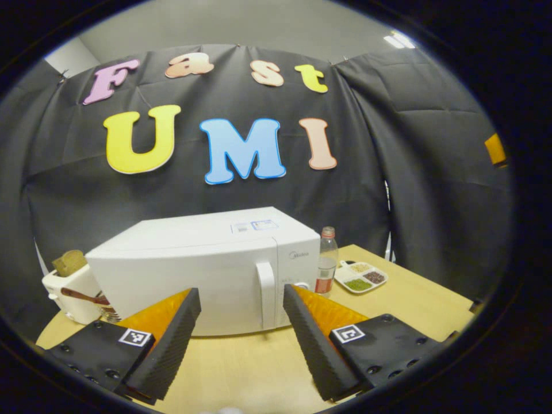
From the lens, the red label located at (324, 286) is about 447 mm away.
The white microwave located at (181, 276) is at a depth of 248 mm.
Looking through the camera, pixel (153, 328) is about 65 mm away.
